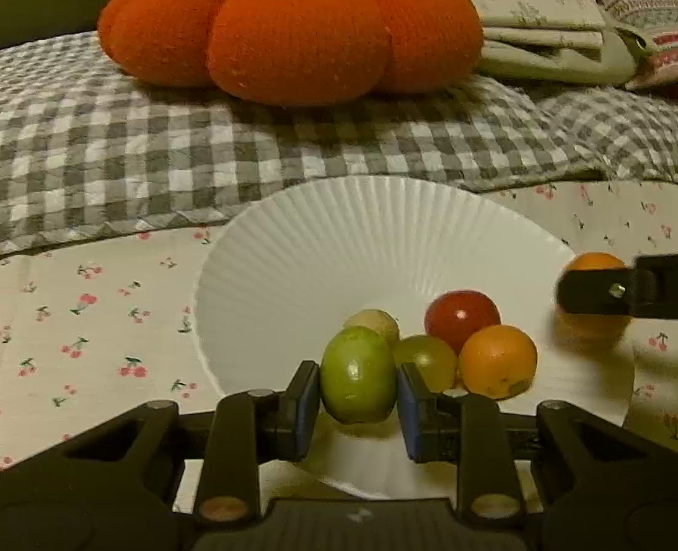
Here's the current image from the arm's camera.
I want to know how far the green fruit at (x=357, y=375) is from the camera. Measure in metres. 0.141 metres
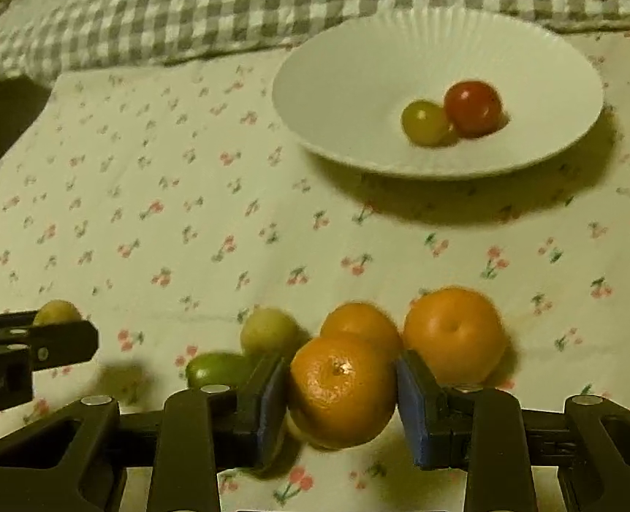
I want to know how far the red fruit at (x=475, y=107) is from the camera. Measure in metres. 0.311 metres
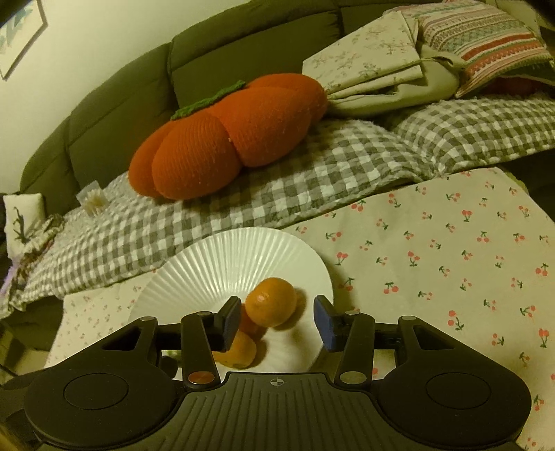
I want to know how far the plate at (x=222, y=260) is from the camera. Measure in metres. 0.284 metres
